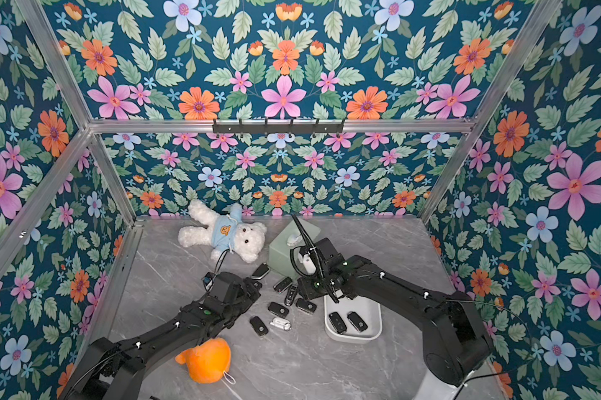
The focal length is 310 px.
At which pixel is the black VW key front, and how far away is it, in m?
(260, 329), 0.919 m
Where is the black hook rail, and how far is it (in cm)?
(292, 128), 93.2 cm
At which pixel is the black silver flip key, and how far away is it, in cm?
(263, 270), 105.0 cm
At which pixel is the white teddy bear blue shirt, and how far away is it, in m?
(229, 234), 1.065 m
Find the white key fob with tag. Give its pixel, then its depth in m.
(285, 324), 0.931 m
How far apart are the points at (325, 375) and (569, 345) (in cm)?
55.6
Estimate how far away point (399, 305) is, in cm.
55.1
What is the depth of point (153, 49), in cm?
79.4
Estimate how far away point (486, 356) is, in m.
0.496
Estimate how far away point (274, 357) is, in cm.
87.7
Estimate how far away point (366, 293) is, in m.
0.618
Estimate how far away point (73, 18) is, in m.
0.745
